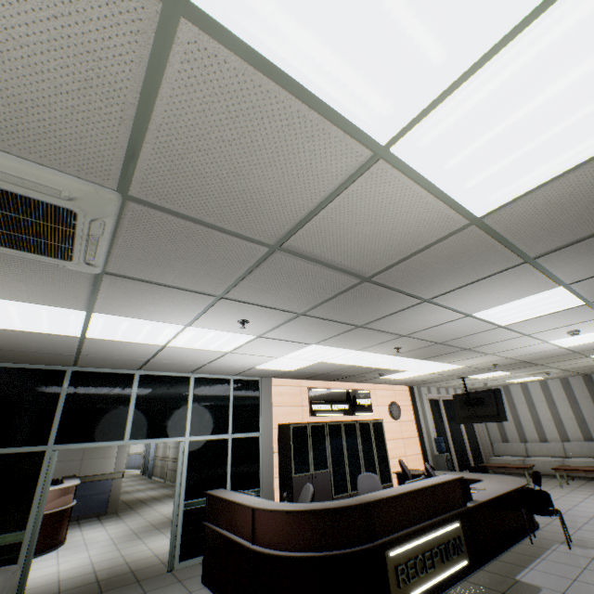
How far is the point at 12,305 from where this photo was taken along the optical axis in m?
2.85

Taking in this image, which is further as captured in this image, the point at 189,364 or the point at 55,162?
the point at 189,364

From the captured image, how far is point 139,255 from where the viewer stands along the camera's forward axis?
2.20m

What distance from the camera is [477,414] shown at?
27.5 feet

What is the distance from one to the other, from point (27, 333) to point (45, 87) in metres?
3.56

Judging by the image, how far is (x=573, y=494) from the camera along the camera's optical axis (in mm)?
8258

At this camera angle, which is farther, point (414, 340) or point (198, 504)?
point (198, 504)

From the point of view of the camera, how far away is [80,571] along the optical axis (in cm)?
525

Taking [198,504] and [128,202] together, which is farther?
[198,504]

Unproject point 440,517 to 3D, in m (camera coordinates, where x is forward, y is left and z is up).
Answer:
(4.32, -2.09, -3.21)

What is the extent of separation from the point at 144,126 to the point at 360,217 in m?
1.28

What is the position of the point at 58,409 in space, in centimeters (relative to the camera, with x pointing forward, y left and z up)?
(492, 396, -187)

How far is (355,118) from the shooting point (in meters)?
1.31

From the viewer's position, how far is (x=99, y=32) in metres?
0.99

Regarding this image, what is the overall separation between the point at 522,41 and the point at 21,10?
168 centimetres

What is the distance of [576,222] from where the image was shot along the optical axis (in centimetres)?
212

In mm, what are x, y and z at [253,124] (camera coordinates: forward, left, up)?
(1313, 191, 761)

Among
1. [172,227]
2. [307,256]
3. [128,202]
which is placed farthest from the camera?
[307,256]

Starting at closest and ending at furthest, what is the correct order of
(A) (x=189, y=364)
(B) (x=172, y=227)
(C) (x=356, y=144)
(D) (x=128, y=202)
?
1. (C) (x=356, y=144)
2. (D) (x=128, y=202)
3. (B) (x=172, y=227)
4. (A) (x=189, y=364)

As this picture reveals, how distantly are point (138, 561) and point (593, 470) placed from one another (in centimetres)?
1189

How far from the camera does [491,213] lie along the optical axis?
2000 mm

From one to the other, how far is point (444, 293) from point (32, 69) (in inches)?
134

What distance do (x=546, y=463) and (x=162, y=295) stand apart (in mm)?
14035
